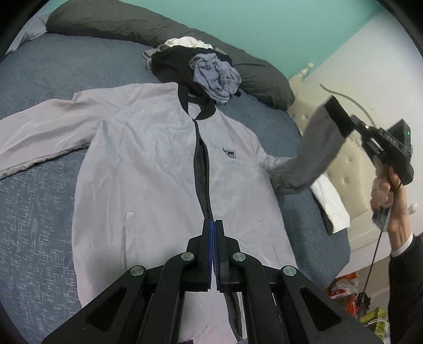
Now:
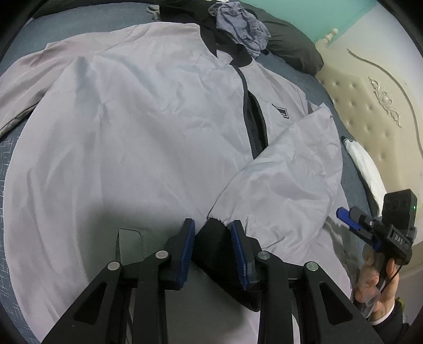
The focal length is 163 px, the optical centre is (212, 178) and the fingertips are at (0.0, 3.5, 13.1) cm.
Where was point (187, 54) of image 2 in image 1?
[164, 115]
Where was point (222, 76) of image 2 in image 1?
[183, 135]
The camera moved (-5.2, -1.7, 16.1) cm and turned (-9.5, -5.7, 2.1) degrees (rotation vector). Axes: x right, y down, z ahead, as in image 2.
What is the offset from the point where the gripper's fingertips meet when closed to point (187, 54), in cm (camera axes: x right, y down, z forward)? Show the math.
In image 1: (164, 115)
Lens distortion: too large to triangulate
Depth ≈ 21.5 cm
Right of the camera ≈ -4.2 cm
Down from the camera ≈ -21.0 cm
Offset = (right, down, depth) − fingertips = (-4.2, -21.0, 21.5) − (0.0, 3.5, 13.1) = (-4.2, -24.5, 8.4) cm
Between the fingers? no
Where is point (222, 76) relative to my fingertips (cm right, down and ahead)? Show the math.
In image 1: (183, 135)
Lens distortion: too large to triangulate
Depth ≈ 21.4 cm
Right of the camera ≈ 1.5 cm
Down from the camera ≈ -15.5 cm
Offset = (right, down, depth) − fingertips = (1.5, -15.5, 21.4) − (0.0, 3.5, 13.1) = (1.5, -19.0, 8.3) cm
Between the fingers? no
